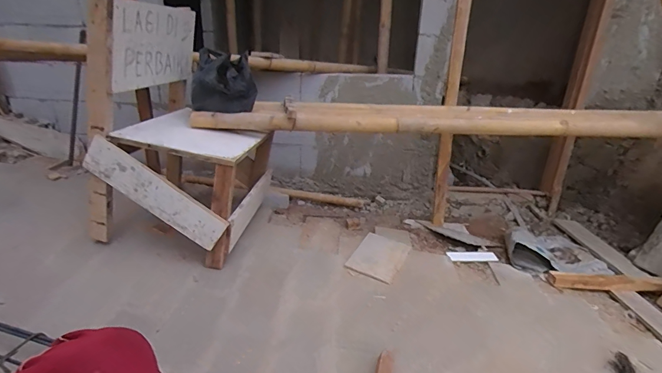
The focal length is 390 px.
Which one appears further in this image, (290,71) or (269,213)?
(290,71)

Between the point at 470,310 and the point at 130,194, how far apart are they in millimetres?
1112

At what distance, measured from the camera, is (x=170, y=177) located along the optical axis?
5.254 ft

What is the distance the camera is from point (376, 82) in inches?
81.21

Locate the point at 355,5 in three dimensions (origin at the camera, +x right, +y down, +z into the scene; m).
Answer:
(0.163, -1.221, 2.662)

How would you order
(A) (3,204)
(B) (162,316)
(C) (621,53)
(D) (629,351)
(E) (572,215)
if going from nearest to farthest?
(B) (162,316) < (D) (629,351) < (A) (3,204) < (C) (621,53) < (E) (572,215)

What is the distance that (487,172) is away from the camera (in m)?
2.69

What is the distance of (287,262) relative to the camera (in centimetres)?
131.2

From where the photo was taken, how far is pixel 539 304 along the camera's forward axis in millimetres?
1325

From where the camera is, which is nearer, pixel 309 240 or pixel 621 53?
pixel 309 240

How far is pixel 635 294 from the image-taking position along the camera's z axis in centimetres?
149.5

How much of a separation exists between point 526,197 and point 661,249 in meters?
0.63

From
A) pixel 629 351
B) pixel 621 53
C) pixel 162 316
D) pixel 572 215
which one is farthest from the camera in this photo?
pixel 572 215

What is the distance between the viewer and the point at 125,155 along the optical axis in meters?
1.14

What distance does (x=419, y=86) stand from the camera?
2.04m

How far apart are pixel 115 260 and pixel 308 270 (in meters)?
0.63

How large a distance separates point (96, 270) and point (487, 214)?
6.133 feet

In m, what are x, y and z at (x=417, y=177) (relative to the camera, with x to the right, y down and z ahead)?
(0.493, -0.049, 2.240)

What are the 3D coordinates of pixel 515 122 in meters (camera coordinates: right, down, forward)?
(0.672, -0.231, 1.449)

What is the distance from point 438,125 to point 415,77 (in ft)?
2.32

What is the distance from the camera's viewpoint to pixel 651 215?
1.94 m

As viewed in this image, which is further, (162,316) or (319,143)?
(319,143)

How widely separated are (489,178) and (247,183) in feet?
5.80
